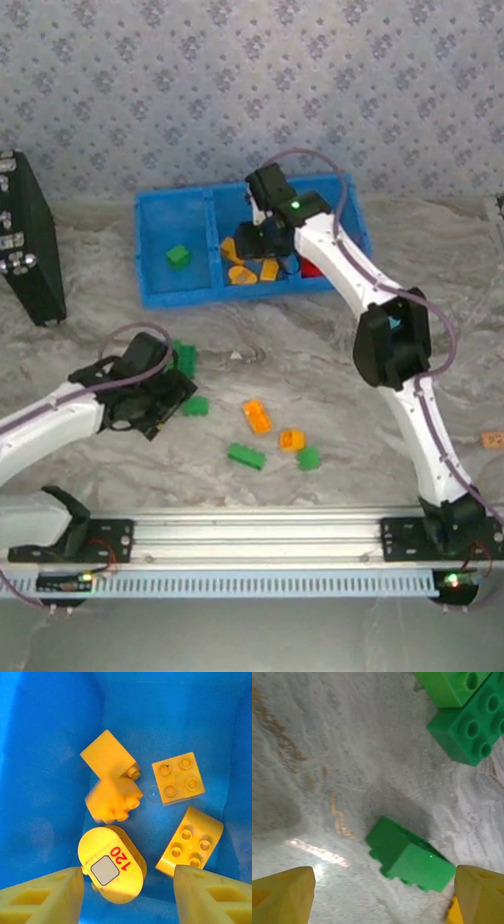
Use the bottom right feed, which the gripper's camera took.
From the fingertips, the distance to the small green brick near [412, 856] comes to 2.0 cm.
